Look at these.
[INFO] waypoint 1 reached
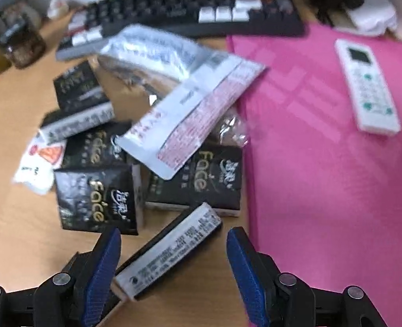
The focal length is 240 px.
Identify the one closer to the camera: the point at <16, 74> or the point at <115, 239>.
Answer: The point at <115, 239>, I think.
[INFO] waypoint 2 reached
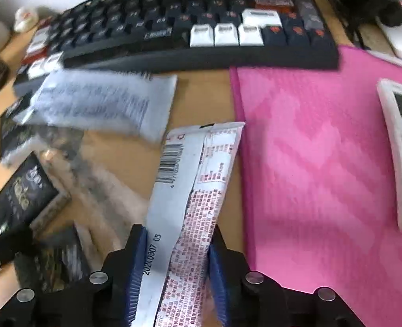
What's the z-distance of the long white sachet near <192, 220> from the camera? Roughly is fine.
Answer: Close to 5in.
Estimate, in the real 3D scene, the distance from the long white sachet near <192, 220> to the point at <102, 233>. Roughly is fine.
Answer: Somewhere around 3in.
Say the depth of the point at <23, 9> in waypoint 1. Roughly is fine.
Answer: Depth: 12in.
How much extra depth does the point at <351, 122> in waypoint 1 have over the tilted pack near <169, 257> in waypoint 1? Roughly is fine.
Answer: 3in more distance.
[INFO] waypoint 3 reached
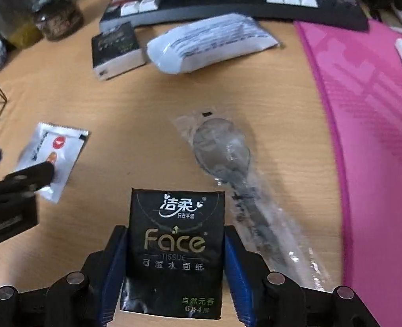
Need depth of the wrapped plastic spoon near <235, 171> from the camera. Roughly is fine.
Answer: Depth: 6in.
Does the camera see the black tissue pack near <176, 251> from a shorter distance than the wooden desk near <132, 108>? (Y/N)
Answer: Y
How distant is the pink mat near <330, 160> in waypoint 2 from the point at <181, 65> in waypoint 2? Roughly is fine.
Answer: approx 5in
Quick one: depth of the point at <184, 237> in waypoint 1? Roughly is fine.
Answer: The depth is 5in.
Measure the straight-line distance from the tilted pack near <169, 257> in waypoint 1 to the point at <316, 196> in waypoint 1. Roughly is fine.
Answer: I'd say 5in.
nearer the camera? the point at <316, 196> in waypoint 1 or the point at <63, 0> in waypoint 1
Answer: The point at <316, 196> in waypoint 1.
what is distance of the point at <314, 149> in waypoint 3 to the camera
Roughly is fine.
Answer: 6in, roughly.
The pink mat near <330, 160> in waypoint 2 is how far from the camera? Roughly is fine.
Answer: 6in from the camera.
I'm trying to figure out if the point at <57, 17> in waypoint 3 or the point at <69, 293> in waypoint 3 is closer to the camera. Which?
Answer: The point at <69, 293> in waypoint 3 is closer.
